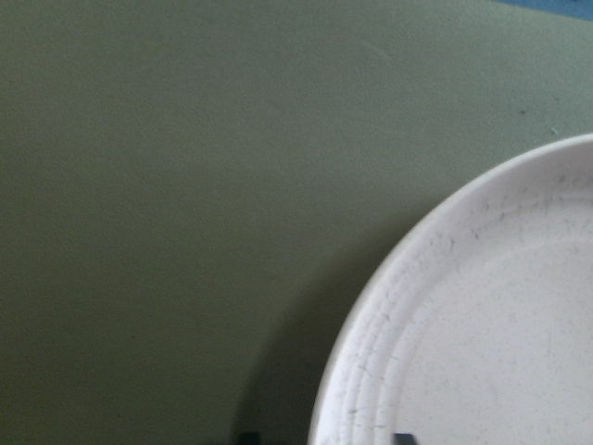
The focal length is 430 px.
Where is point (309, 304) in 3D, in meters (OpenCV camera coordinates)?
(0.005, 0.030, 0.164)

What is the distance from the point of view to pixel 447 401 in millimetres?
164

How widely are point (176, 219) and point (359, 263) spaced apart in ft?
0.232

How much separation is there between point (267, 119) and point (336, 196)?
0.127ft

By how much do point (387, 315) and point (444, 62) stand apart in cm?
10.0

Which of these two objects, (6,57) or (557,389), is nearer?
(6,57)

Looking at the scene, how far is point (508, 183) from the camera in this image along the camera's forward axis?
0.155 metres

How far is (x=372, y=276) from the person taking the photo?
167 millimetres

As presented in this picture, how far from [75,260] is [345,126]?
10.9cm

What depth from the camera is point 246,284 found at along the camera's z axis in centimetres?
16.1

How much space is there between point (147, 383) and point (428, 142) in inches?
5.48

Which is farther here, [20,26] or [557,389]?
[557,389]

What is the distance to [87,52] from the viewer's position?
15.0 cm

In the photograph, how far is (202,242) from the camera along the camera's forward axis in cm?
15.8

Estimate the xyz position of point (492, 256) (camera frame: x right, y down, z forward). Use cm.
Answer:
(7.5, 1.2, 16.5)

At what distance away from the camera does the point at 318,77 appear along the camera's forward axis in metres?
0.161

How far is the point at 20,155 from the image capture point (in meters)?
0.148

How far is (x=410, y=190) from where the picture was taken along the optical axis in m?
0.168

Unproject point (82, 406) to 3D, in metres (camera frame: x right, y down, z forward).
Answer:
(-0.077, 0.065, 0.154)

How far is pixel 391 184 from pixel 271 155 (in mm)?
48
